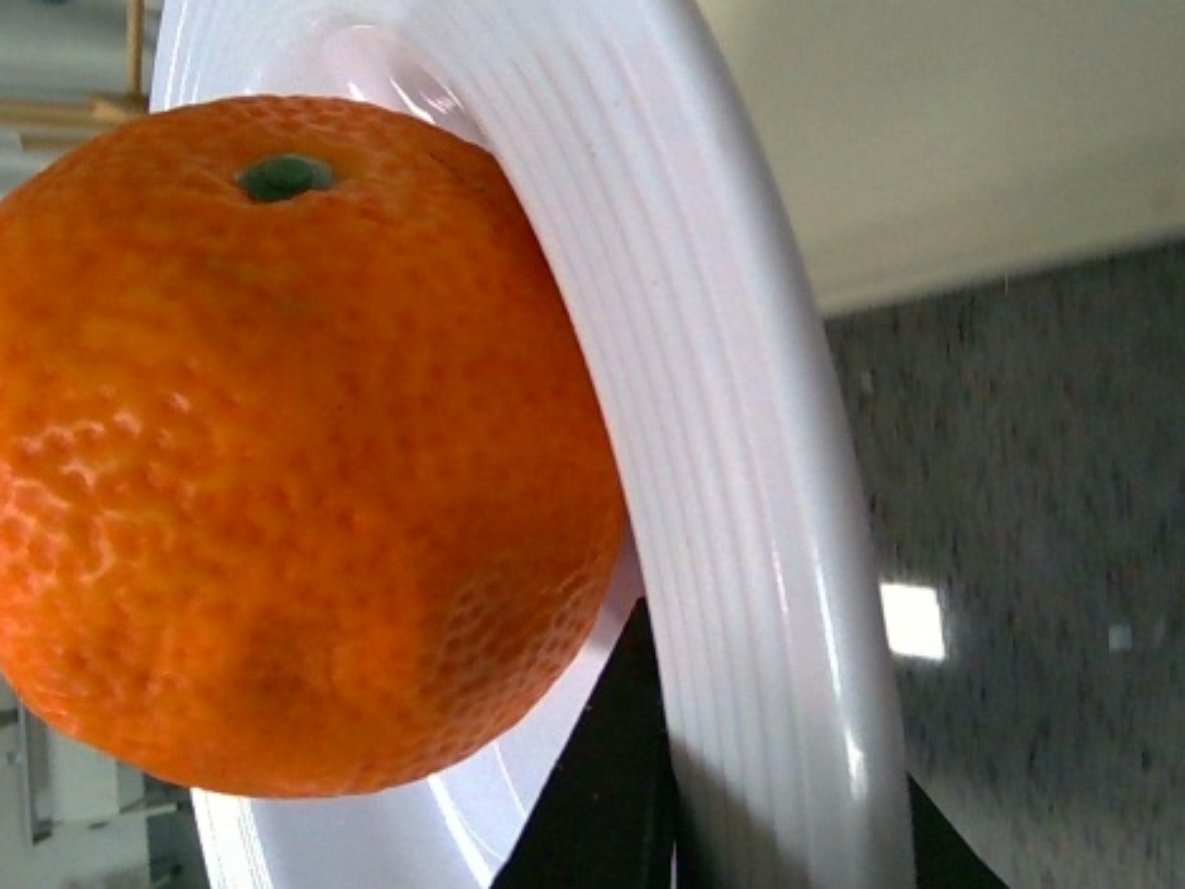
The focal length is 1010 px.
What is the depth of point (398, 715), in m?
0.094
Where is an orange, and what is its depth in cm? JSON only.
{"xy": [259, 449], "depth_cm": 7.9}
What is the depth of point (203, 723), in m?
0.088
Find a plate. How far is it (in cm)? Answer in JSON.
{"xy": [730, 434], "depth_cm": 6.2}
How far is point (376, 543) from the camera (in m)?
0.084
